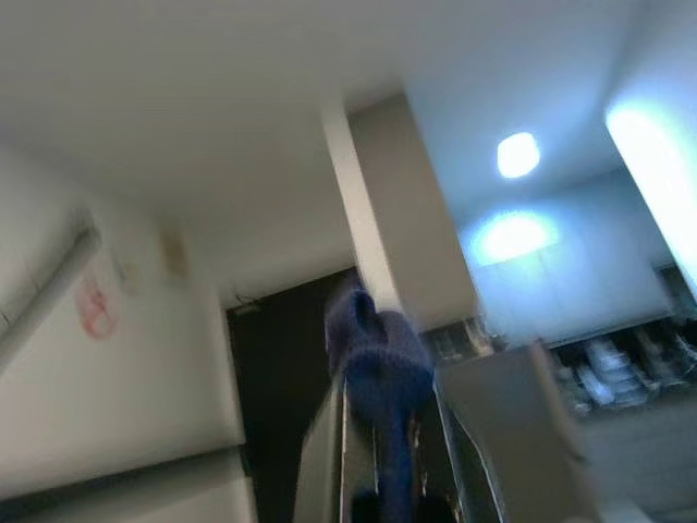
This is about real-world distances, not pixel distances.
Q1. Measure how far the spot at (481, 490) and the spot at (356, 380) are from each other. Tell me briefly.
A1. I'd say 2.8 centimeters.

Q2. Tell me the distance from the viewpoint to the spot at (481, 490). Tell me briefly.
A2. Approximately 6.9 centimeters.

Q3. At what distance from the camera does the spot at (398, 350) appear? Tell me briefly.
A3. Looks like 8.8 centimeters.

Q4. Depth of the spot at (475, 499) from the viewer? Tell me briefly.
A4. The depth is 6.8 centimeters.

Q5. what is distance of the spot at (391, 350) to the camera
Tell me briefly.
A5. 8.8 centimeters.

